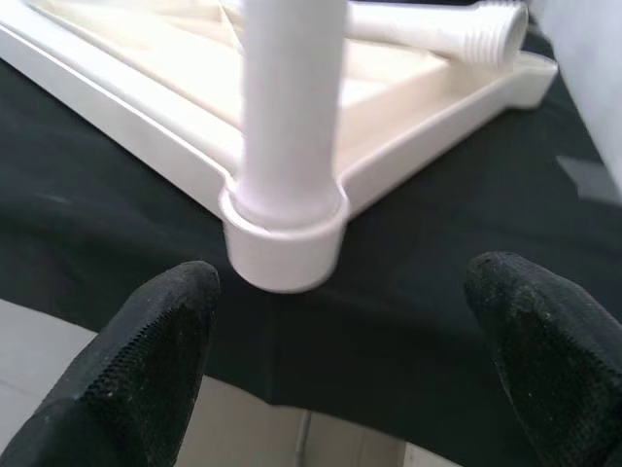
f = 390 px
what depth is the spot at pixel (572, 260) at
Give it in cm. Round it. ~21 cm.
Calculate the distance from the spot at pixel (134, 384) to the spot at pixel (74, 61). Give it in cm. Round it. ~27 cm.
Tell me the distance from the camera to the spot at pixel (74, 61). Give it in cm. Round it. ~25 cm.
